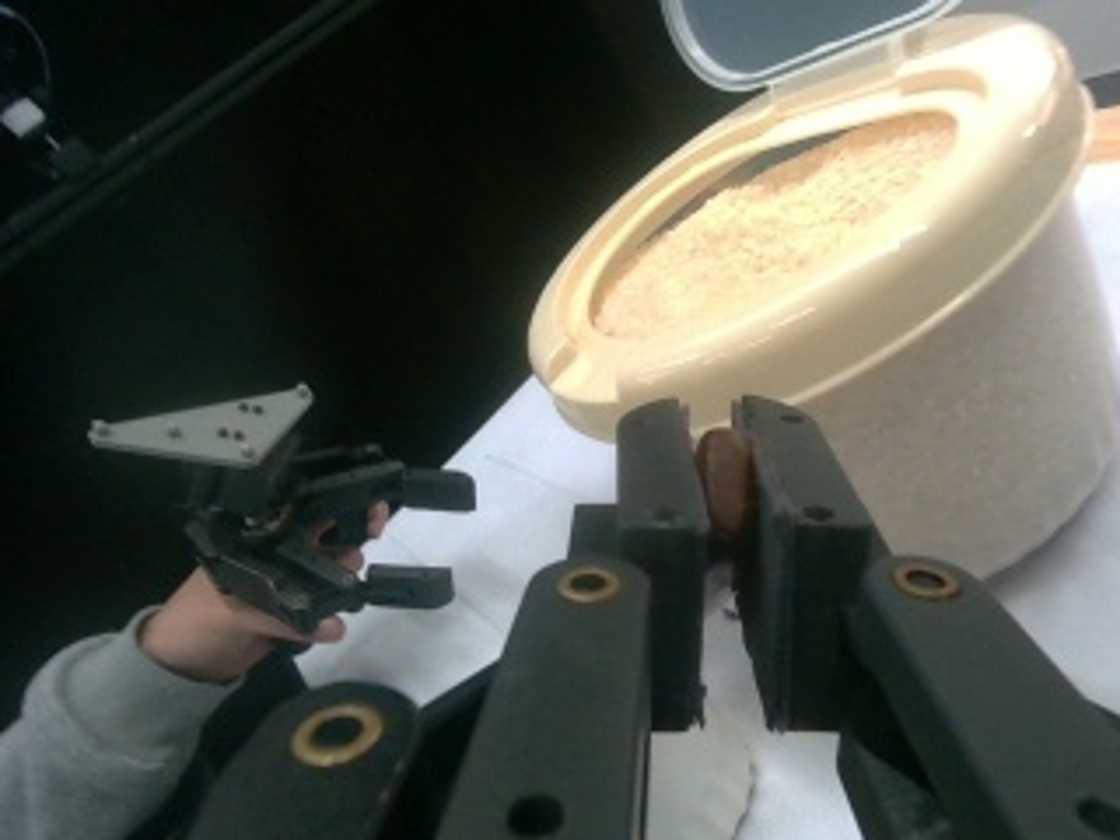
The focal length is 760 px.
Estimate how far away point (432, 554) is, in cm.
53.3
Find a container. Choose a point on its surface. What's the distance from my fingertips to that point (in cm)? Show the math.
Where the fingertips would meet: pixel (702, 463), depth ≈ 11.2 cm
Container: pixel (925, 330), depth ≈ 18.8 cm
Forward = object depth - fingertip depth = 18.8 - 11.2 = 7.6 cm
Right of the fingertips ≈ 6.1 cm
Down from the fingertips ≈ -2.8 cm
Total distance = √(forward² + right² + down²) = √(7.6² + 6.1² + (-2.8)²) = 10.1 cm
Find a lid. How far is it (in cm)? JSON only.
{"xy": [743, 40], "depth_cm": 31.9}
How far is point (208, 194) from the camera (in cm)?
111.2
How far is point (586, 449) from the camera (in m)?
0.52
